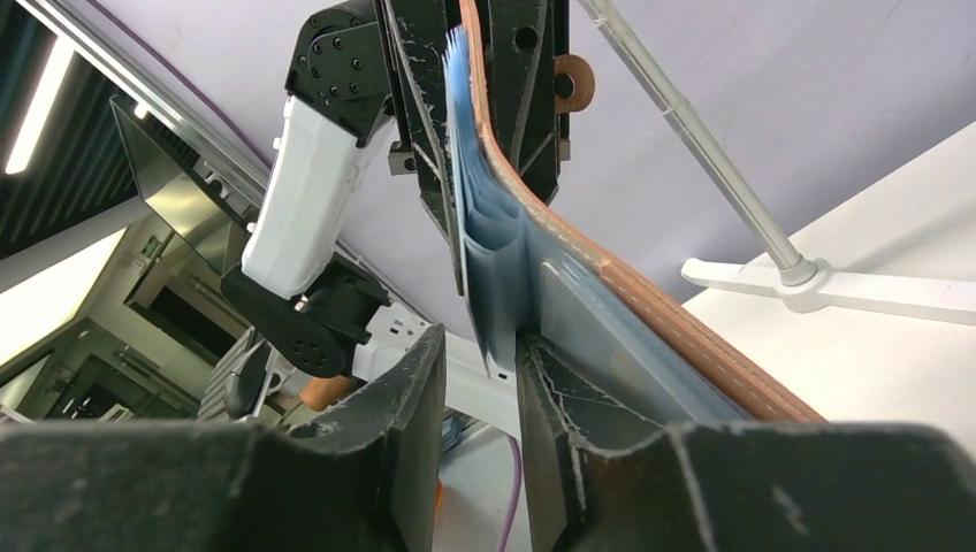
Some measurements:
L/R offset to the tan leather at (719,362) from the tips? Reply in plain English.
Maybe 47 mm right.

